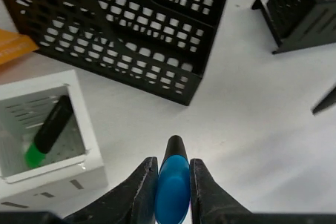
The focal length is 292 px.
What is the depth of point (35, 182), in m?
0.26
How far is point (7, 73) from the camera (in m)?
0.41
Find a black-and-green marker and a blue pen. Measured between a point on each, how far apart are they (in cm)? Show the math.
Black-and-green marker: pixel (50, 130), depth ~ 31.1 cm
Blue pen: pixel (173, 189), depth ~ 11.8 cm
Gap across the image ~ 14.2 cm
Depth gap = 31.1 - 11.8 = 19.3 cm
Total distance = sqrt(gap across the image**2 + depth gap**2) = sqrt(14.2**2 + 19.3**2) = 24.0 cm
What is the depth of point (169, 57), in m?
0.47
